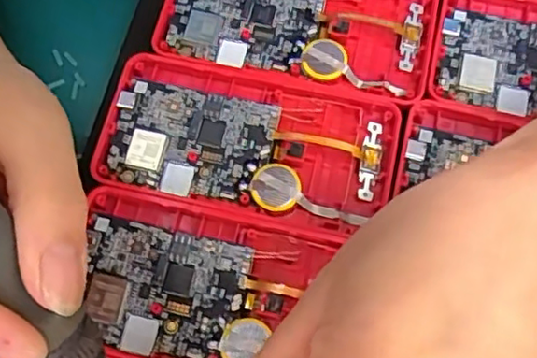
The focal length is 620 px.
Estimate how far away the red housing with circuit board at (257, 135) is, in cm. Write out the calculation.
Edge pixels: (107, 114), (394, 173)
Actual size ≈ 12.6 cm
Size in the image = √((394 − 107)² + (173 − 114)²) = 293 px
Depth = focal length × actual size / size in the image = 620 × 12.6 / 293 = 26.7 cm
